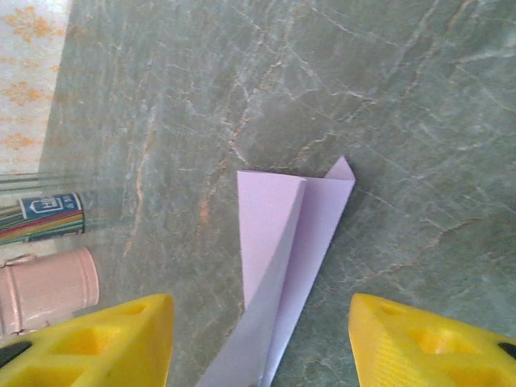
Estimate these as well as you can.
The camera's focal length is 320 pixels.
Input: What is the projected distance from the fingertips to the pink cup located at (47, 288) along the approach direction?
[A] 12.5 centimetres
[B] 48.6 centimetres
[C] 24.7 centimetres
Output: C
Input: Sideways distance, fingertips to the pink cup located at (47, 288)?
[A] left by 28.4 centimetres
[B] right by 28.4 centimetres
Output: A
Input: In the photo, does the paper located at (289, 214) appear to the left of the hand?
[A] No
[B] Yes
Output: A
Input: Project the fingertip-to-paper located at (289, 214) vector onto the approach axis: how long is it?
[A] 16.7 centimetres
[B] 3.8 centimetres
[C] 1.8 centimetres
[D] 8.0 centimetres
Output: D
